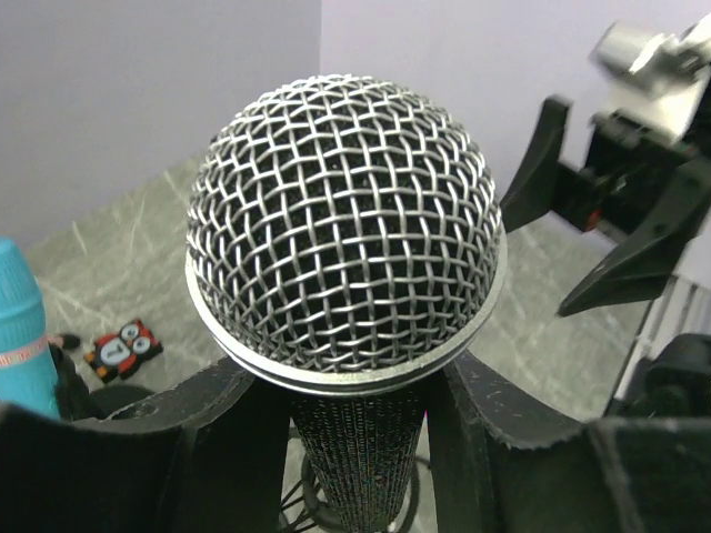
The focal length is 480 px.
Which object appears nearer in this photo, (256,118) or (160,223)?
(256,118)

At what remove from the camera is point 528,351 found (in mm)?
608

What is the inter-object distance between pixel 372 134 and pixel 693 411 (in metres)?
0.521

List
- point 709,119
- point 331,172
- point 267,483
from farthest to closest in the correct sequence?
point 709,119 > point 267,483 > point 331,172

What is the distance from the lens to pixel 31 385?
0.307m

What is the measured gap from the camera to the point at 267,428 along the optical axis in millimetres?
92

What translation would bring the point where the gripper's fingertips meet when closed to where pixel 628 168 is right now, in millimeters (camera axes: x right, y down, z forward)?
(193, -89, 183)

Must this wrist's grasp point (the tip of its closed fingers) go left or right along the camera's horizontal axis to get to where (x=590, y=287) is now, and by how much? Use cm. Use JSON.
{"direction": "right", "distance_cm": 15.4}

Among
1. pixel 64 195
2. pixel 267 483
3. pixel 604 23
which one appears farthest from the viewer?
pixel 64 195

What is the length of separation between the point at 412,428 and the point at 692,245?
0.751 metres

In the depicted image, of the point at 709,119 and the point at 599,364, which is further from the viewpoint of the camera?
the point at 599,364

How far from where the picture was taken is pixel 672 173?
29.9cm

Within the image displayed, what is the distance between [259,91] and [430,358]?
2.770ft

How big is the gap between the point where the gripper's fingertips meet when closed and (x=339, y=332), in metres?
0.078

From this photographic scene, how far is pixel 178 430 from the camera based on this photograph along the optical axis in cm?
6.5

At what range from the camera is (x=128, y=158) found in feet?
2.313

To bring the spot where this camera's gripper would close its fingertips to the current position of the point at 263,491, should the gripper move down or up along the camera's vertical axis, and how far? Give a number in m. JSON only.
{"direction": "down", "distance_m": 0.023}

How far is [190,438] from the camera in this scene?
58 mm

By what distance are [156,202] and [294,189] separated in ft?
2.338

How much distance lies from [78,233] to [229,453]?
69.9 centimetres

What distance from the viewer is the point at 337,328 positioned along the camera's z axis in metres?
0.072

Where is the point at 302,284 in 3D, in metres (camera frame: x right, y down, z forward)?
(-0.007, 0.003, 0.069)

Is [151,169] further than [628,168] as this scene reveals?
Yes

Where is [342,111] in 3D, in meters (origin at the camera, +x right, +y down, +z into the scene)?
(-0.002, -0.023, 0.073)

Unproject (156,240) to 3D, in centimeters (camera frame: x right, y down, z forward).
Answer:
(-27.2, -3.6, 67.3)

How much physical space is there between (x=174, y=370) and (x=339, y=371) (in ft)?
1.724

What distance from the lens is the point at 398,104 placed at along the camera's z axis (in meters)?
0.075
